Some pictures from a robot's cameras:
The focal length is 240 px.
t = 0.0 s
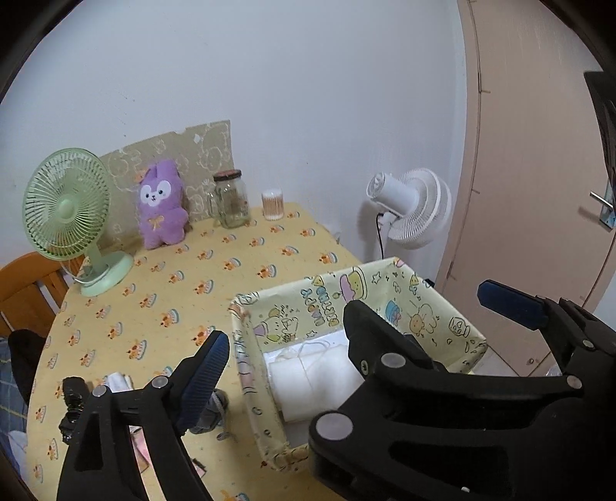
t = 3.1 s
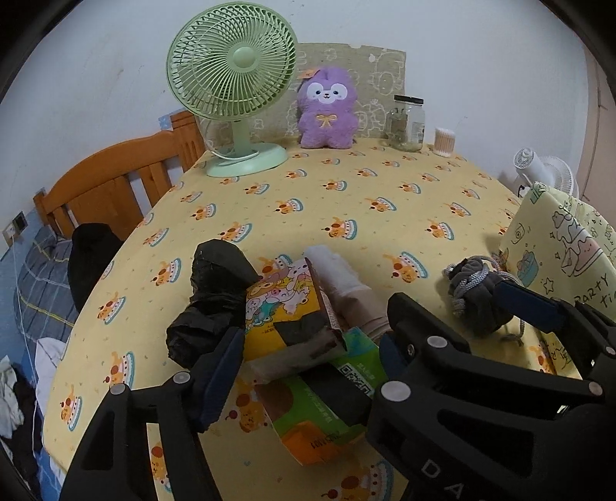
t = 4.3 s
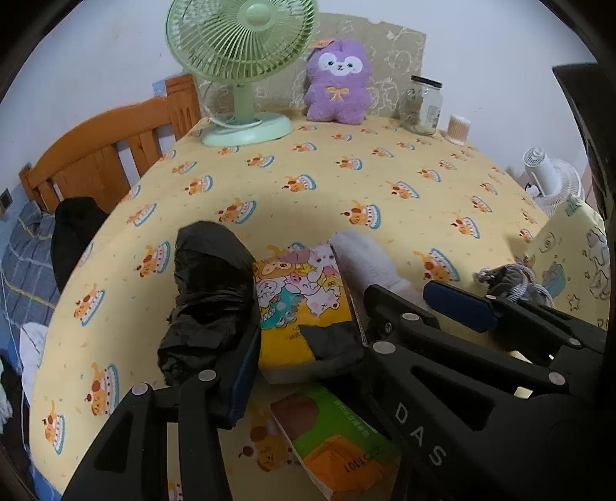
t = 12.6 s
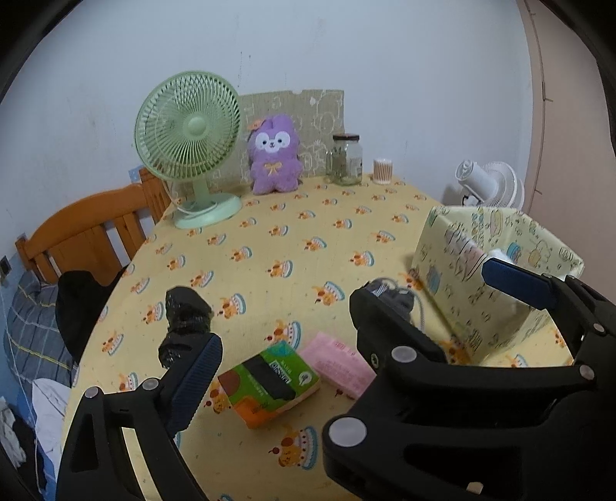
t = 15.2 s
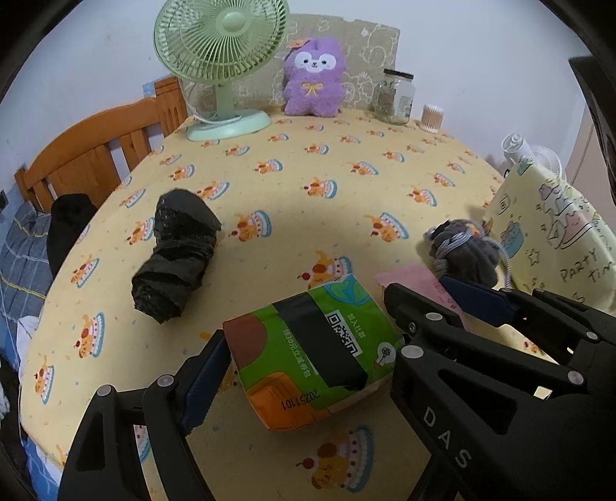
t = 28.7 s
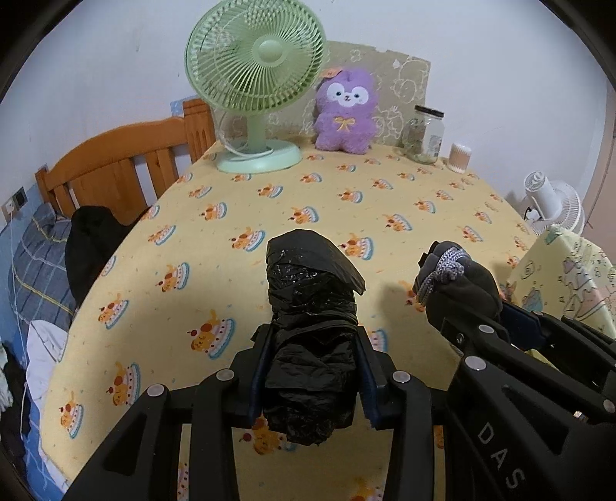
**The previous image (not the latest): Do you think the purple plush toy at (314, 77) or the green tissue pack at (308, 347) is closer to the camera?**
The green tissue pack

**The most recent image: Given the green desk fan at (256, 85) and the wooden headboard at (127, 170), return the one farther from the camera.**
The wooden headboard

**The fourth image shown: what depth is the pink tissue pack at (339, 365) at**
19.9 cm

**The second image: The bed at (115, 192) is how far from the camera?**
57.3 cm

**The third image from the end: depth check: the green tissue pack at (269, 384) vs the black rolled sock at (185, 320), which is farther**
The black rolled sock

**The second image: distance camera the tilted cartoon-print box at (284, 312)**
12.7 cm

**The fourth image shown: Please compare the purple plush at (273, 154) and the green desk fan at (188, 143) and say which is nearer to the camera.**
The green desk fan

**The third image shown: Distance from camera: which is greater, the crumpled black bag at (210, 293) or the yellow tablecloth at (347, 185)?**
The yellow tablecloth

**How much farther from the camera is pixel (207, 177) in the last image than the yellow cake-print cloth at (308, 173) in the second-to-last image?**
11.7 cm

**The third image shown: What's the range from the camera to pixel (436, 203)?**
23.8 cm

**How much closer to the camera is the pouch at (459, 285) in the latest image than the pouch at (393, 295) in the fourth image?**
12.6 cm

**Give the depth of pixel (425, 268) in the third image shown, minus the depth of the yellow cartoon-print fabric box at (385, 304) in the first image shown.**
-12.1 cm

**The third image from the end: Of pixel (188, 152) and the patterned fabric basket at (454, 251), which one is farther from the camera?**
Pixel (188, 152)

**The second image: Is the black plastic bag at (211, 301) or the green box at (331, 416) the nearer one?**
The green box

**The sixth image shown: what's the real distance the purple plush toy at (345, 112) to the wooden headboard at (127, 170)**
67.4 cm

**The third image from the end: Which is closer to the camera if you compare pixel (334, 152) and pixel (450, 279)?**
Pixel (450, 279)

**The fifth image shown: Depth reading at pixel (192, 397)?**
6.6 cm

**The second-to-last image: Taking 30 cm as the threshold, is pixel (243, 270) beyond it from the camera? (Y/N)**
N

